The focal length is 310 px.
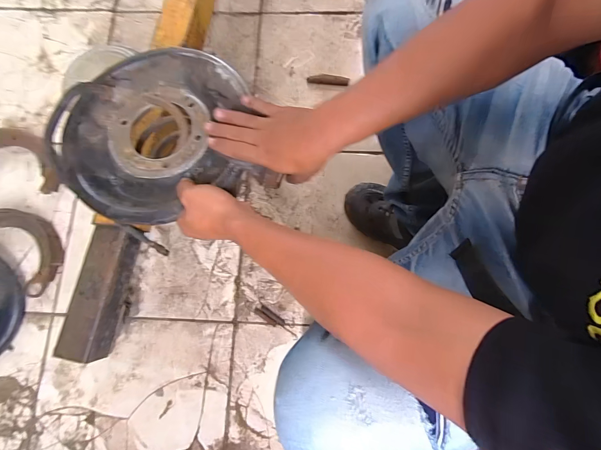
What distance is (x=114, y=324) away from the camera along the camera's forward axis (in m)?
0.545

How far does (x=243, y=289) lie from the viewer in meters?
0.675

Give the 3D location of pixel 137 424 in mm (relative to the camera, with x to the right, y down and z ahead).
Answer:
(-327, 403, 619)

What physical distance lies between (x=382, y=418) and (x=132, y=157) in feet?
1.380

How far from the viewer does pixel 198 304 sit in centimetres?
67.0

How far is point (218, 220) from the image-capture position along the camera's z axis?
34.3 centimetres

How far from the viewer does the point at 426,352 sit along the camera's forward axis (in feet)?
0.672

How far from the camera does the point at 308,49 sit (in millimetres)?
803

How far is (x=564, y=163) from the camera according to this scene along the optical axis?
0.246 metres

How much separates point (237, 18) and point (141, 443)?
1033mm

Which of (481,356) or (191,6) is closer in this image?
(481,356)

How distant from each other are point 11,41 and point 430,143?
1082 mm

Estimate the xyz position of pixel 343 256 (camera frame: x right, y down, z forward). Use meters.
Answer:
(0.038, 0.028, 0.273)

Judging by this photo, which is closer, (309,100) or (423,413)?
(423,413)

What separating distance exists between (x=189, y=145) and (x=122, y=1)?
0.734 metres

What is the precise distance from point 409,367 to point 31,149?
90.3cm

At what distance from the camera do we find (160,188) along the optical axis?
0.418m

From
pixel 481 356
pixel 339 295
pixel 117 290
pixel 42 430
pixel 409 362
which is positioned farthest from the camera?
pixel 42 430

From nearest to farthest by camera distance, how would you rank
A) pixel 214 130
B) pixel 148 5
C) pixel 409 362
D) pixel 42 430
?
pixel 409 362 < pixel 214 130 < pixel 42 430 < pixel 148 5

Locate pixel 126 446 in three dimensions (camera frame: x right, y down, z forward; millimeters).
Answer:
(-347, 442, 612)

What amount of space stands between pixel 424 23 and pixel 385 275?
0.340m

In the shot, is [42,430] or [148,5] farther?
[148,5]

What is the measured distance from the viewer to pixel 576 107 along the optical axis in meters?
0.366
